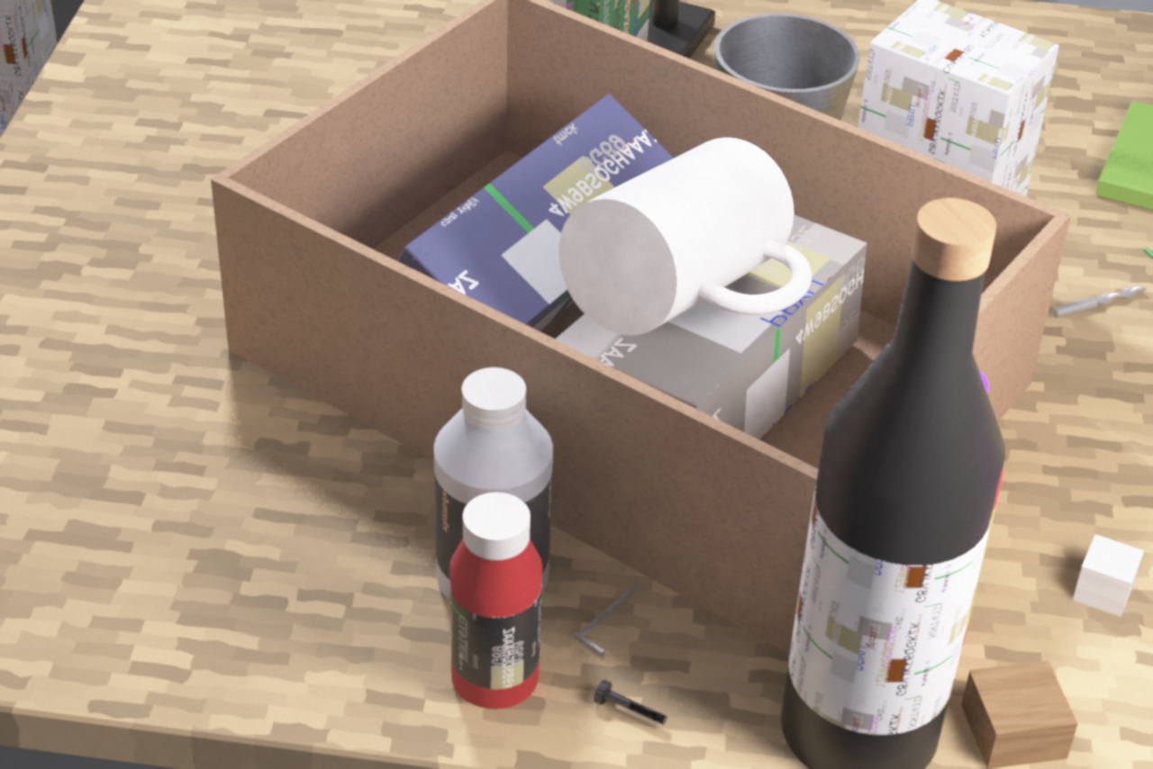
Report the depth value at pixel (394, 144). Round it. ~122 centimeters.
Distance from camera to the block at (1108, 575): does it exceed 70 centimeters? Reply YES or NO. YES.
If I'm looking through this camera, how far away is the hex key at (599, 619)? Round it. ~103 centimeters.
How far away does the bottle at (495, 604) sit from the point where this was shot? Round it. ~94 centimeters.
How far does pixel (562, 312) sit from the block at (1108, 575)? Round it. ~35 centimeters.
